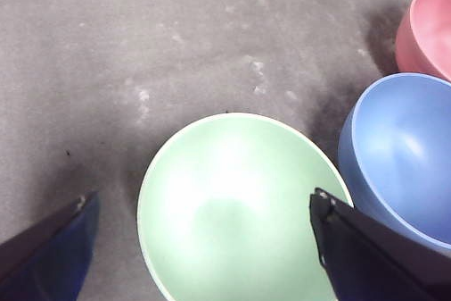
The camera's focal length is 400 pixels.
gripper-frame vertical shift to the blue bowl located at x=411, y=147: 89 millimetres down
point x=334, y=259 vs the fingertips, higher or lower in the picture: lower
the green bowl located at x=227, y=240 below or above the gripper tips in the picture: below
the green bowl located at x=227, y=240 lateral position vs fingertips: 5 millimetres right
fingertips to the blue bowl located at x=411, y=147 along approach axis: 243 millimetres
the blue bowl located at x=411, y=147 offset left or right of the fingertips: 198 millimetres right
